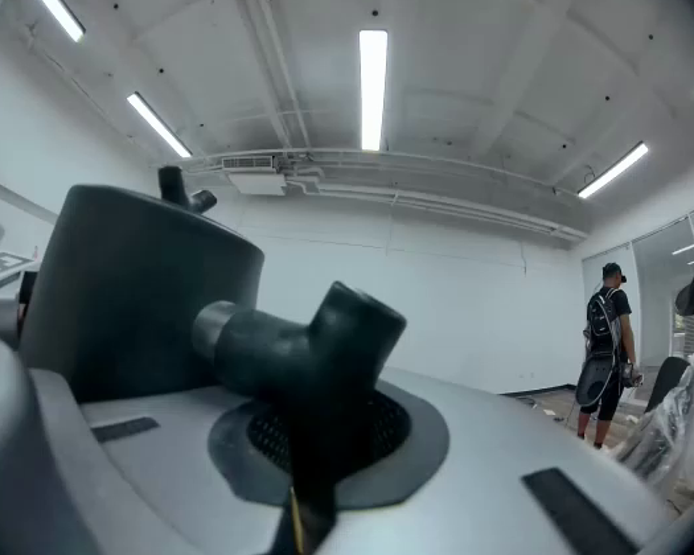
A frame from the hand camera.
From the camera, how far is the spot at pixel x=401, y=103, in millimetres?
2090 millimetres

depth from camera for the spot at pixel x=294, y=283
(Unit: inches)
123.5 inches

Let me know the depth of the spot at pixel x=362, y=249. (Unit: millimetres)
3175 millimetres

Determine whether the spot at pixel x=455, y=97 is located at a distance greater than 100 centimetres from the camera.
Yes

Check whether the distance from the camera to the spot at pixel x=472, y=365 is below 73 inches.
No

